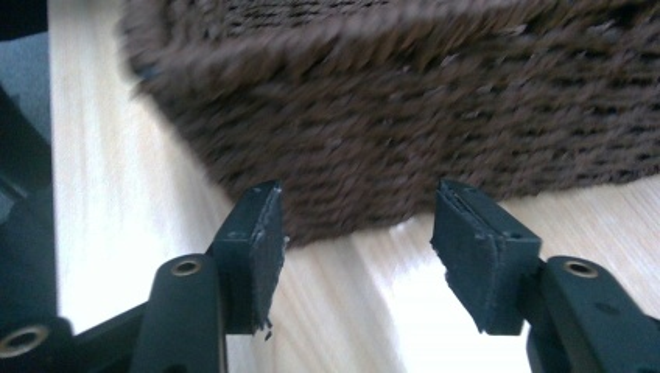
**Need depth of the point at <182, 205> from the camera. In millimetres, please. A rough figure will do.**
191 mm

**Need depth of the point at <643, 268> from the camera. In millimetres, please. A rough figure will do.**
157 mm

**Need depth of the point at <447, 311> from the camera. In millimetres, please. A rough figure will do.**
155 mm

